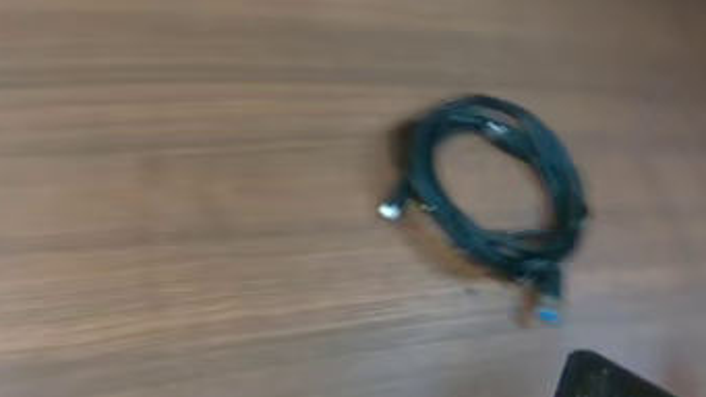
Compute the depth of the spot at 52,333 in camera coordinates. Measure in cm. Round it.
29 cm
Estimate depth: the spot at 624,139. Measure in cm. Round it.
53 cm
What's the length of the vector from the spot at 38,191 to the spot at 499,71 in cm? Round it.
34 cm
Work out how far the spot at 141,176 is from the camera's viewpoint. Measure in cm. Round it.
34 cm
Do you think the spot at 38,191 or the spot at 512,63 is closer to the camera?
the spot at 38,191
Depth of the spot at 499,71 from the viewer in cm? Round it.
51 cm
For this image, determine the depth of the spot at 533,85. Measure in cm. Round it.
52 cm
